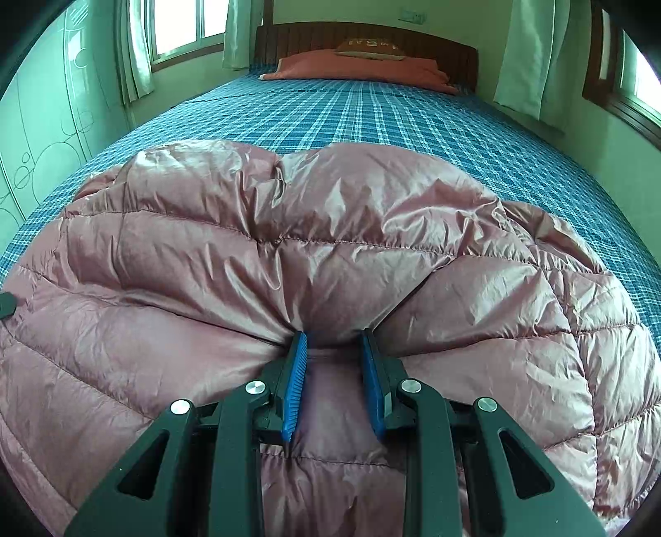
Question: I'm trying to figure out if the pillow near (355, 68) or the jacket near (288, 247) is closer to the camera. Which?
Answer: The nearer one is the jacket.

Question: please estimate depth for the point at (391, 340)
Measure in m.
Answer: It's about 0.12m away.

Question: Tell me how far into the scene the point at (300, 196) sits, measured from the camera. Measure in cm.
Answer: Approximately 13cm.

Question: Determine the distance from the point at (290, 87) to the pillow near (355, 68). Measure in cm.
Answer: roughly 40cm

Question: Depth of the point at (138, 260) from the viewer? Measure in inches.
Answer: It's about 5in away.

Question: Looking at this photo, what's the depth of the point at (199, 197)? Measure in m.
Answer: Maybe 0.13m.

